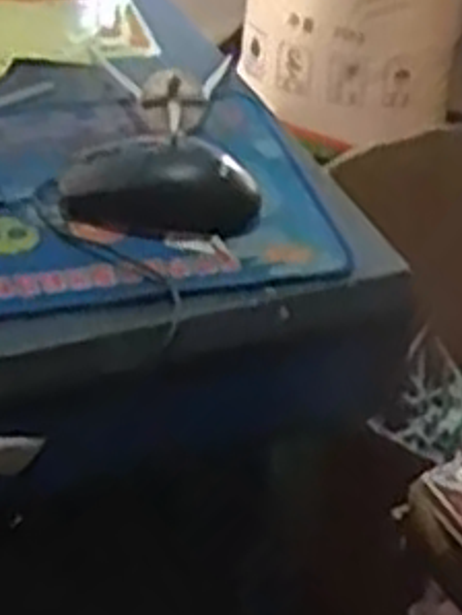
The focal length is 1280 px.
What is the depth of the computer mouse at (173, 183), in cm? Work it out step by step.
Edges: (57, 188), (261, 193)
True size ≈ 11.8 cm
Size in pixels = √((261 - 57)² + (193 - 188)²) = 204 px
Depth = focal length × true size / size in pixels = 1280 × 11.8 / 204 = 74.0 cm
